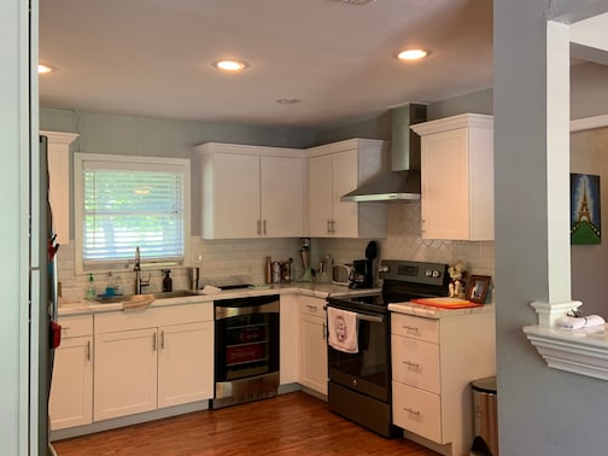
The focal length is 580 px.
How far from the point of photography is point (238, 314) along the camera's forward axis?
15.5 feet

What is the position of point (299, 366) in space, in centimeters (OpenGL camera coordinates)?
(-3, -120, -502)

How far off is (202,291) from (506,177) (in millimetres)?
3371

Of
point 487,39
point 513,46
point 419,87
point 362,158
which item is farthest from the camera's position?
point 362,158

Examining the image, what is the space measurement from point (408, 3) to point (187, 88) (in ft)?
6.40

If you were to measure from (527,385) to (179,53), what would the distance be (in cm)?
235

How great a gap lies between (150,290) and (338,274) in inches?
66.8

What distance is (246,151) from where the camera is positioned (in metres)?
5.10

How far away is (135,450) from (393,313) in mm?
1937

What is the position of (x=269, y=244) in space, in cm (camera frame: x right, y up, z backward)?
(-33, -16, -556)

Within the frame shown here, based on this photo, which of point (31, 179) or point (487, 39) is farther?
point (487, 39)

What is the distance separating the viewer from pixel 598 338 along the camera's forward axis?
169 centimetres

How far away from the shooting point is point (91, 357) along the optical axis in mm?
4131

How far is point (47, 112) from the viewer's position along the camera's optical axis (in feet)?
15.0

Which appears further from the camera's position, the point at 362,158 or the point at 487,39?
the point at 362,158

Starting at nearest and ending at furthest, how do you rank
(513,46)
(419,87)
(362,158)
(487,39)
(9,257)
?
(9,257)
(513,46)
(487,39)
(419,87)
(362,158)

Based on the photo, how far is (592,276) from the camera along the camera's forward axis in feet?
12.9

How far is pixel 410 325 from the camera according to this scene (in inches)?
146

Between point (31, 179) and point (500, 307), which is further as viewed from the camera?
point (500, 307)

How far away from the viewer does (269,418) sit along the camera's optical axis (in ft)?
14.5

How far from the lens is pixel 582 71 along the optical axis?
129 inches

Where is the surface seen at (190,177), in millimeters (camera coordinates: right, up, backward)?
(-1007, 443, -5163)

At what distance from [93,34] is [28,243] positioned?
1.67 m
